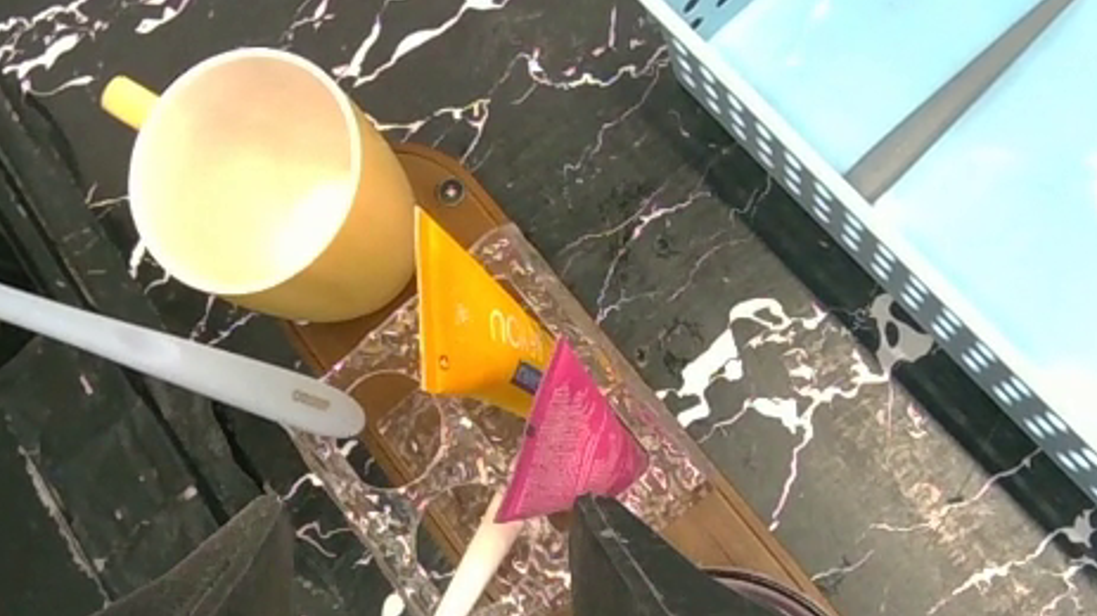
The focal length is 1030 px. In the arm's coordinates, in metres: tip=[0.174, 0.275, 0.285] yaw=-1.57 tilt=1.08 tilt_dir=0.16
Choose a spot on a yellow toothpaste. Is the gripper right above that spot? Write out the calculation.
Yellow toothpaste: pixel (484, 344)
Going straight down, the gripper lands at: (531, 528)
Gap right in the image ≈ -0.016 m
Gap up in the image ≈ 0.051 m
Image right, in the arm's axes = (cos(yaw), sin(yaw)) = (cos(-1.57), sin(-1.57)) = (0.001, -1.000)
Image up, in the arm's axes = (-sin(yaw), cos(yaw)) = (1.000, 0.001)
Move = gap right × image right + gap up × image up = -0.016 × (0.001, -1.000) + 0.051 × (1.000, 0.001) = (0.051, 0.016) m
Target = tip + move = (0.174, 0.275) + (0.051, 0.016) = (0.225, 0.291) m
Distance to move = √(0.051² + 0.016²) = 0.053 m
Lined up (within 0.02 m)? 0.053 ≥ 0.02, so no
